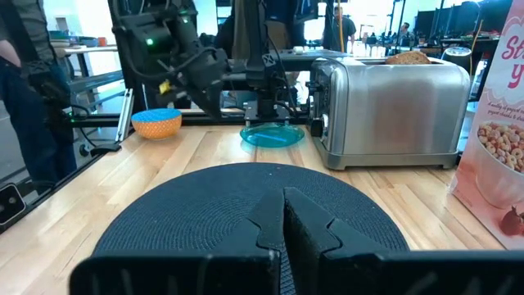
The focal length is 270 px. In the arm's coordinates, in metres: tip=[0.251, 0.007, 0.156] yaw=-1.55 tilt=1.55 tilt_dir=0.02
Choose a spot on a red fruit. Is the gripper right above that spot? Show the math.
Red fruit: at (512, 224)
Going straight down, the gripper lands: below the image
Error right in the image ≈ 0.288 m
Error up in the image ≈ 0.163 m
Image right, in the arm's axes = (cos(yaw), sin(yaw)) = (cos(-1.55), sin(-1.55)) = (0.021, -1.000)
Image up, in the arm's axes = (-sin(yaw), cos(yaw)) = (1.000, 0.021)
Move = error right × image right + error up × image up = 0.288 × (0.021, -1.000) + 0.163 × (1.000, 0.021) = (0.169, -0.285) m
Goal = tip + move = (0.251, 0.007) + (0.169, -0.285) = (0.420, -0.278) m
Length of the move = √(0.169² + (-0.285)²) = 0.331 m
Lined up (within 0.02 m)? 0.331 ≥ 0.02, so no
